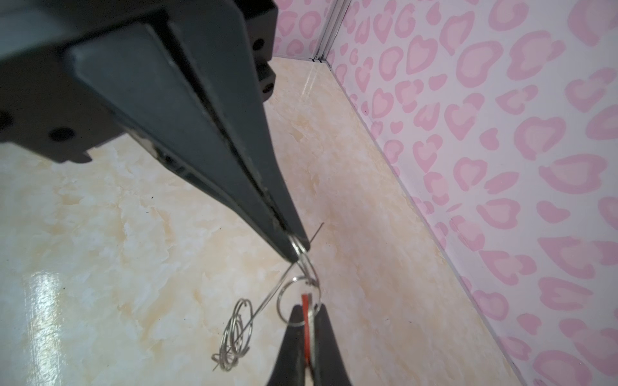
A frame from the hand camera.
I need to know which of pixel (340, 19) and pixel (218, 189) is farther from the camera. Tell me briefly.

Pixel (340, 19) is deeper.

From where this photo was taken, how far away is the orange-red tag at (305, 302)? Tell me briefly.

Its depth is about 87 millimetres.

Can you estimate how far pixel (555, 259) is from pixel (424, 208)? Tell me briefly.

They're about 222 millimetres apart.

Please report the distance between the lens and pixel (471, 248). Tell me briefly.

That's 460 millimetres.

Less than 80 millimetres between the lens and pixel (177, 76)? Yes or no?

Yes

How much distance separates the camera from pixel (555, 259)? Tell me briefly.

Close to 356 millimetres.

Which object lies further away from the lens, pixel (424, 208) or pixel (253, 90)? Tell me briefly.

The farther one is pixel (424, 208).

